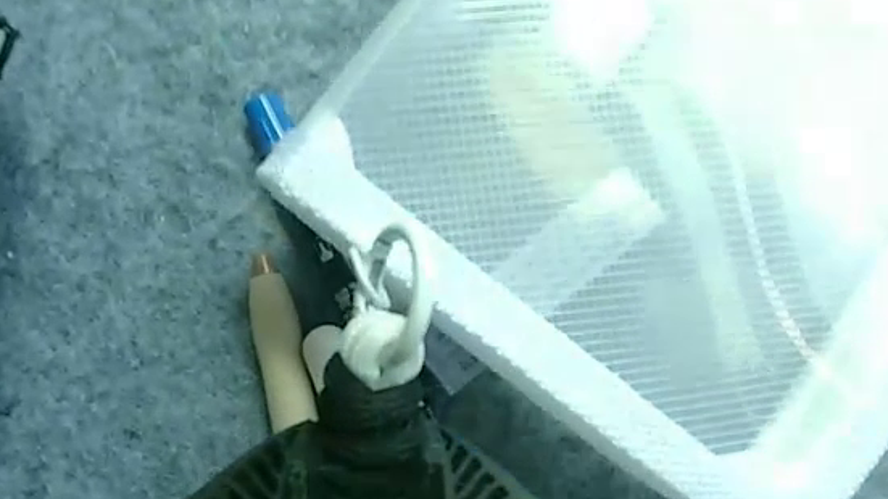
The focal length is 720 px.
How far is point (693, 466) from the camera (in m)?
0.149
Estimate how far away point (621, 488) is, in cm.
16.5
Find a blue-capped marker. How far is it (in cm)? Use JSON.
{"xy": [269, 123], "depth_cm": 16.8}
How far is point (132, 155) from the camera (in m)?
0.173
